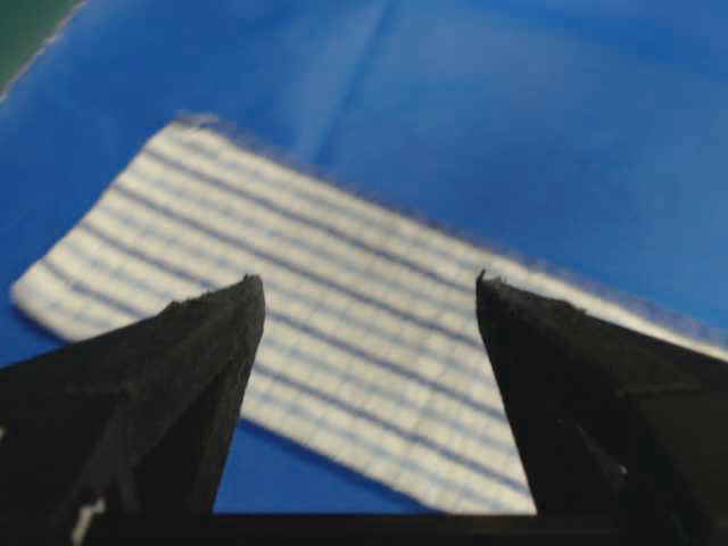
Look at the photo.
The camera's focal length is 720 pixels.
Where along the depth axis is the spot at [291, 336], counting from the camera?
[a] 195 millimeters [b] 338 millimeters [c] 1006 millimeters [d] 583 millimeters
[b]
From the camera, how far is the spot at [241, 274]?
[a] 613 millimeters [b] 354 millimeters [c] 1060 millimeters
[b]
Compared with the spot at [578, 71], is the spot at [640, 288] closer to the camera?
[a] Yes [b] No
[a]
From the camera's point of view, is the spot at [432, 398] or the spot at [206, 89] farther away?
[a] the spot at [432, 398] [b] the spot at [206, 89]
[b]
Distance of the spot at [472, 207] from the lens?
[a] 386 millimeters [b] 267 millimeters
[a]
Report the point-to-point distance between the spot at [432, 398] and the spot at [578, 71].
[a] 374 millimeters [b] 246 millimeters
[b]
